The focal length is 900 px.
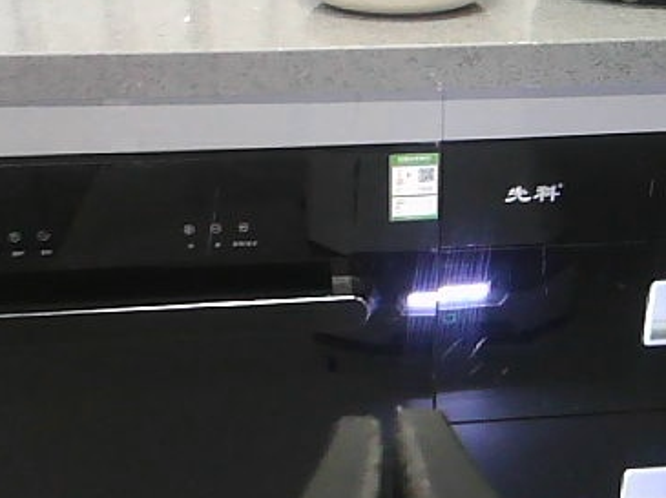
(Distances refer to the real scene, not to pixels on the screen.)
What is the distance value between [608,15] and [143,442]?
610 millimetres

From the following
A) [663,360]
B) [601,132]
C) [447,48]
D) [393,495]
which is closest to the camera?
[393,495]

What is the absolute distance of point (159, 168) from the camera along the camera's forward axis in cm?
79.0

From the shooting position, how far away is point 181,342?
0.863 metres

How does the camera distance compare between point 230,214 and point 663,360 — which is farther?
point 663,360

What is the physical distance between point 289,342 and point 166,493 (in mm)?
221

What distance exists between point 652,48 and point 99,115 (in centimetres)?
46.7

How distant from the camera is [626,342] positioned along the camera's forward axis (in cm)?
89.3

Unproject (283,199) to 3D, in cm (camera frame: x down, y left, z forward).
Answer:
(-4.4, 4.4, 80.9)

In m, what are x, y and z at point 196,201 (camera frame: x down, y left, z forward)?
(-0.042, 0.121, 0.806)

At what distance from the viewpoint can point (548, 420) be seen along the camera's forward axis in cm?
93.3

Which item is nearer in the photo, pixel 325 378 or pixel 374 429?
pixel 374 429

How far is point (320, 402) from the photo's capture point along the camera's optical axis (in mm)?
907

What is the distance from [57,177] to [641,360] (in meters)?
0.587

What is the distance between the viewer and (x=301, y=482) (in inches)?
37.39

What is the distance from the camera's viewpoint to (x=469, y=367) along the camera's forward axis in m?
0.898

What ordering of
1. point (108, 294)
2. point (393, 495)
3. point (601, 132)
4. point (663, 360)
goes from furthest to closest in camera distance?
1. point (663, 360)
2. point (108, 294)
3. point (601, 132)
4. point (393, 495)

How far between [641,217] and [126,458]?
0.558 metres

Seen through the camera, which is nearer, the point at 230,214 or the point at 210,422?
the point at 230,214

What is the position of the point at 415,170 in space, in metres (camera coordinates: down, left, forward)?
(-0.070, -0.073, 0.800)

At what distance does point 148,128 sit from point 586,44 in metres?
0.375

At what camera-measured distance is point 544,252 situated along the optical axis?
84.3cm

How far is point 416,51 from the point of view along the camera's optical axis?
2.440ft
